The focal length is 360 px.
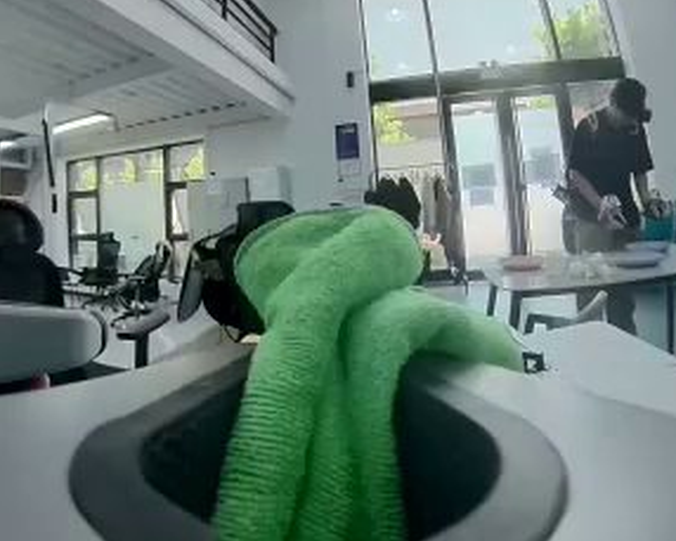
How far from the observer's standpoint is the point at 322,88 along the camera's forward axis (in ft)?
13.741

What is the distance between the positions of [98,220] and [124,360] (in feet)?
11.967

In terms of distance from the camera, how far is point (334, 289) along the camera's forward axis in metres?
0.095

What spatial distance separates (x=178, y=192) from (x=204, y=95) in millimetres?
1712

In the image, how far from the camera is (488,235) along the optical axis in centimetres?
431.3

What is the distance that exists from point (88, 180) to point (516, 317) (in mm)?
6858

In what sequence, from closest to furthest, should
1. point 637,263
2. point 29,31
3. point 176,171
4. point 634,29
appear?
point 637,263
point 29,31
point 634,29
point 176,171

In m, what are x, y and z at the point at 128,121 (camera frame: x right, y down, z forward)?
(-3.278, -2.148, 4.694)

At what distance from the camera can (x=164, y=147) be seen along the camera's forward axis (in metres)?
5.083

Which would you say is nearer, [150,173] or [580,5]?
[580,5]

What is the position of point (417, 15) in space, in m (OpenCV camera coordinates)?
(1.115, -3.355, 3.911)

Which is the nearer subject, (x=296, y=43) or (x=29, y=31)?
(x=29, y=31)

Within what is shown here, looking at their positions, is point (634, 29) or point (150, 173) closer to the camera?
point (634, 29)

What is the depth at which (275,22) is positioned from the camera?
411.0 centimetres

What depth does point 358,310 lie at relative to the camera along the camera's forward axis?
0.098 metres

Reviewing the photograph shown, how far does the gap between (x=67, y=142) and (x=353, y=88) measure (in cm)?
532.6

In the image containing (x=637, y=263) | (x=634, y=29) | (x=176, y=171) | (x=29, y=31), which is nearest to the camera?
(x=637, y=263)

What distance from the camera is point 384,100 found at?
423.1 cm

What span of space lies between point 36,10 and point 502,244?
5.246 meters

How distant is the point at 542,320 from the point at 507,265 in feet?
1.606

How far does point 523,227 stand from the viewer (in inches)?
164.12

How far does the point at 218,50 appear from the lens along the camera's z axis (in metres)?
2.667

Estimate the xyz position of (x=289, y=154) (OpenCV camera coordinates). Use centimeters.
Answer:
(-63.9, -148.8, 445.0)
